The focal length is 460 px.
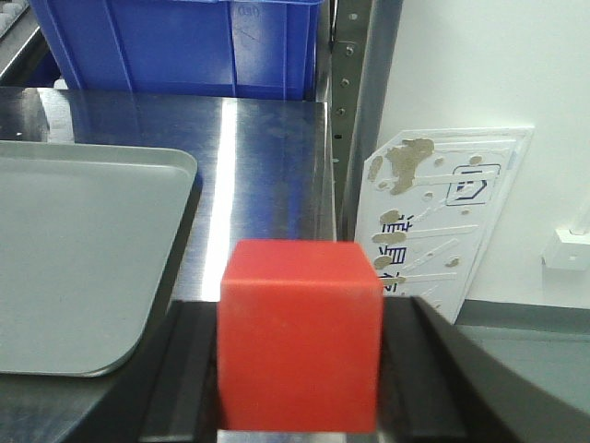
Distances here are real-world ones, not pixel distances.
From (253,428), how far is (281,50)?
49.0cm

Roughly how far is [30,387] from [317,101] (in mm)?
429

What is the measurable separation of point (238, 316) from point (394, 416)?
0.034 metres

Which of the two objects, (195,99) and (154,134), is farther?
(195,99)

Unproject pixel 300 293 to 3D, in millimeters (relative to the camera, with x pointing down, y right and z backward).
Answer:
(17, 1, -88)

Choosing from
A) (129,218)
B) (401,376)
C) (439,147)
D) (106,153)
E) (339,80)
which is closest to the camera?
(401,376)

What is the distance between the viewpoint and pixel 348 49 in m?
0.663

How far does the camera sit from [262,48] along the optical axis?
531 mm

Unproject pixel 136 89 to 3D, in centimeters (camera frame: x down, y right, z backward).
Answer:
(-14.7, -20.1, -58.1)

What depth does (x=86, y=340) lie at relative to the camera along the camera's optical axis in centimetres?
30.4

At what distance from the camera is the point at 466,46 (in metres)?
0.737

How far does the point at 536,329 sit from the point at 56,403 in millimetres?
1276

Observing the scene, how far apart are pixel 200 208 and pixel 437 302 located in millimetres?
884

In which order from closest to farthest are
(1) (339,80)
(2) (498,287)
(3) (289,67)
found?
(3) (289,67) → (1) (339,80) → (2) (498,287)

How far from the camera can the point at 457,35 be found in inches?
28.53

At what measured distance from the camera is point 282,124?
53.1 cm

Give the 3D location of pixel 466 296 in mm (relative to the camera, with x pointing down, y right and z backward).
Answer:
(232, 436, -1171)

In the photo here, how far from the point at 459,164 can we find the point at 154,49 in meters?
0.596

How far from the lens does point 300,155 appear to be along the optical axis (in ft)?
1.588

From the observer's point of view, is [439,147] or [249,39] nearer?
[249,39]

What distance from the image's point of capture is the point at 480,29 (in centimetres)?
72.0

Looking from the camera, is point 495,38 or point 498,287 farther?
point 498,287

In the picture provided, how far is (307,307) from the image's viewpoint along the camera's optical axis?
3.50 inches
